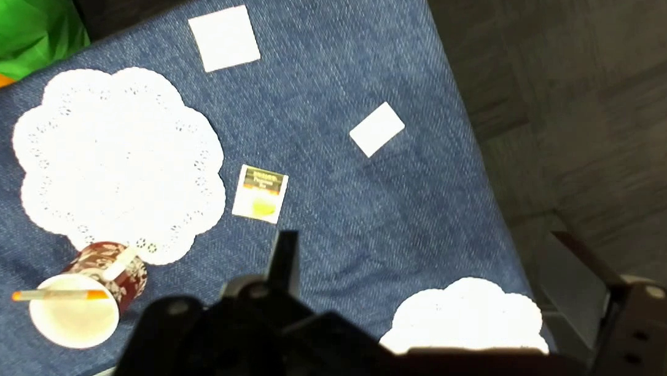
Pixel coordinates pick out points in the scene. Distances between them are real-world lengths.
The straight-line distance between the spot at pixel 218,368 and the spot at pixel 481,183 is 500 mm.
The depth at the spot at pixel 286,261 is 132 mm.
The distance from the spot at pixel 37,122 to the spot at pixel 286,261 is 512 mm.
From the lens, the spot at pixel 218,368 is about 113 mm away.
